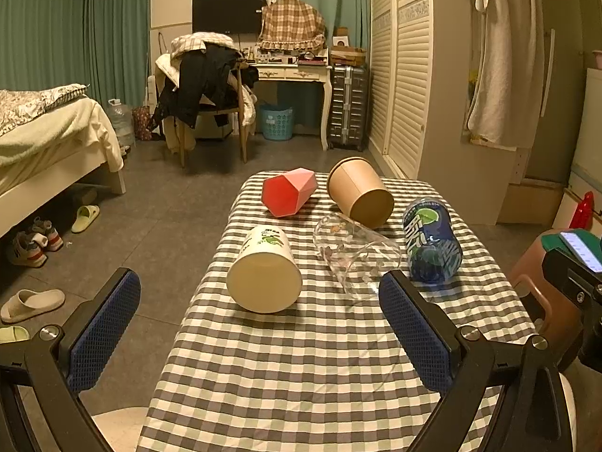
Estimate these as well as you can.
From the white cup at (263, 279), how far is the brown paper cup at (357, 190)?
20.0 centimetres.

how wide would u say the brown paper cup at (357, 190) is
7.2 centimetres.

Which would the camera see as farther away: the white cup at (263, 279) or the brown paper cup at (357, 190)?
The brown paper cup.

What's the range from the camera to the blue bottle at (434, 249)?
27.6 centimetres.

